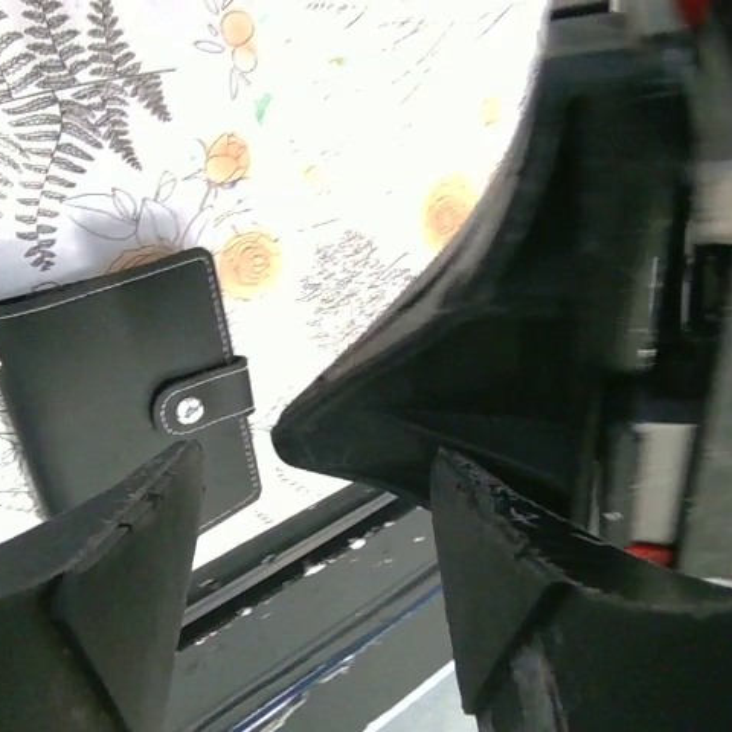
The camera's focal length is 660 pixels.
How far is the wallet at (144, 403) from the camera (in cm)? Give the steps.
True size ≈ 7.9 cm
Edges: (19, 437), (247, 376)
Size in the image = √((247 − 19)² + (437 − 376)²) = 236 px
Depth = focal length × true size / size in the image = 660 × 7.9 / 236 = 22.1 cm
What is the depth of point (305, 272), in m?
0.267
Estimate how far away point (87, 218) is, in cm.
21.2
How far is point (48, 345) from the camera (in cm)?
20.0
